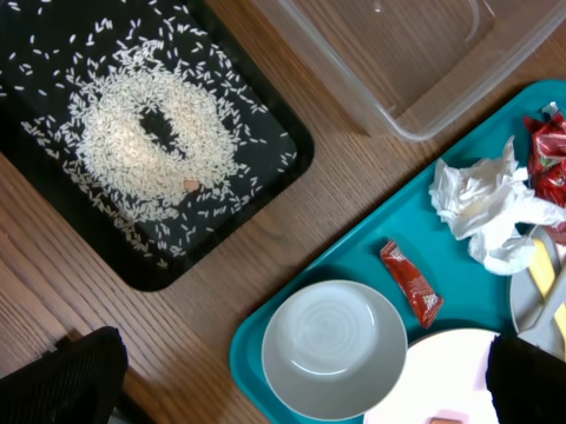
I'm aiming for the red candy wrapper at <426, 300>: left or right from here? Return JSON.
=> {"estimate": "right"}
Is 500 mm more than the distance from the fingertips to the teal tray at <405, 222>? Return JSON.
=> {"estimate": true}
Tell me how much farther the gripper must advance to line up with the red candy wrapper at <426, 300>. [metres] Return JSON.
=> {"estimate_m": 0.207}
